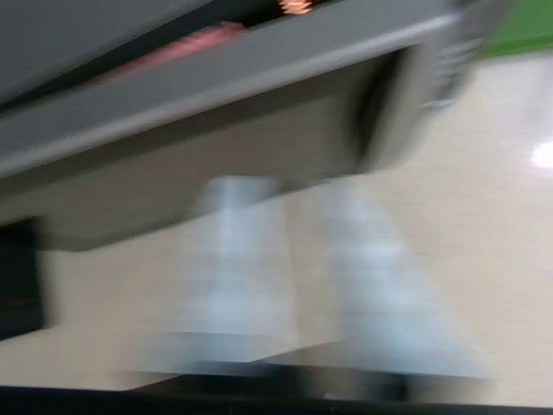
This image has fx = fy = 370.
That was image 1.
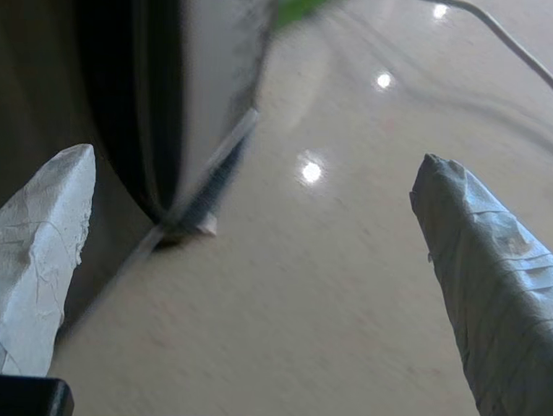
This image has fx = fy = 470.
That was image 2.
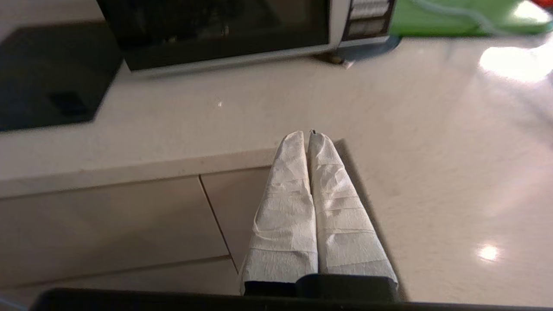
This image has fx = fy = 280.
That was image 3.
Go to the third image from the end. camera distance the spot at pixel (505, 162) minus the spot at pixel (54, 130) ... 25.4 centimetres
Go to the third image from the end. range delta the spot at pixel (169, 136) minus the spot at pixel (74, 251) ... -23.8 centimetres
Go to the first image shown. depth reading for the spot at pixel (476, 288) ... 43.8 centimetres
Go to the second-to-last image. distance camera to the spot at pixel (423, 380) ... 31.2 centimetres
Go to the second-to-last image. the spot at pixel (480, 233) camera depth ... 9.9 centimetres
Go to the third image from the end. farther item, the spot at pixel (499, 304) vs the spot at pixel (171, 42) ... the spot at pixel (499, 304)
